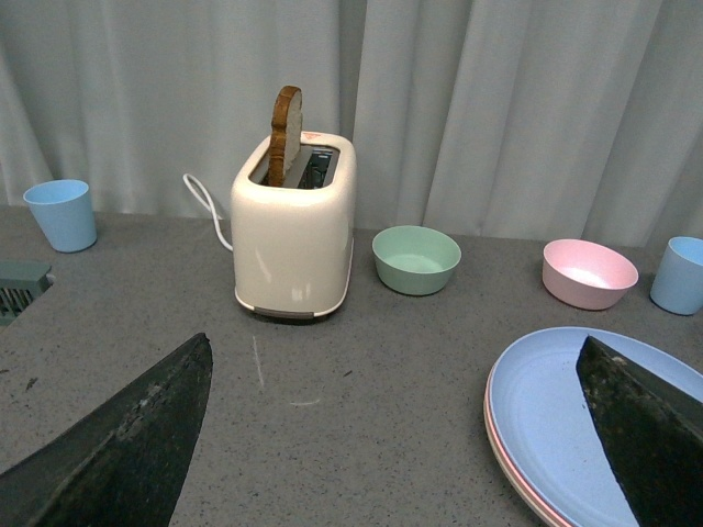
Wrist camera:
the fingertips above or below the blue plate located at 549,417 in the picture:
above
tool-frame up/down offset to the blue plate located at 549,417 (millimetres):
261 down
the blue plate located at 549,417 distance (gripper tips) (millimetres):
379
